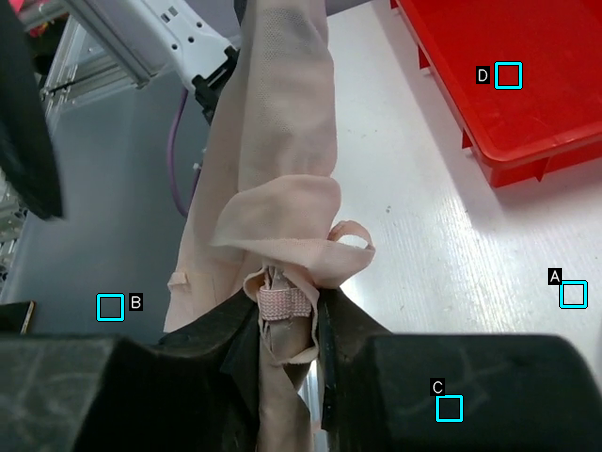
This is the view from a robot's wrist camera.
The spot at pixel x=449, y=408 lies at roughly 30mm from the camera.
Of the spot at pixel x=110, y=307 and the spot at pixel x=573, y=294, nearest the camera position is the spot at pixel x=573, y=294.
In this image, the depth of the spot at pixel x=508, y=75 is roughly 455mm.
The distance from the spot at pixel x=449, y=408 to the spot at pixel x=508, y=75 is 526mm.
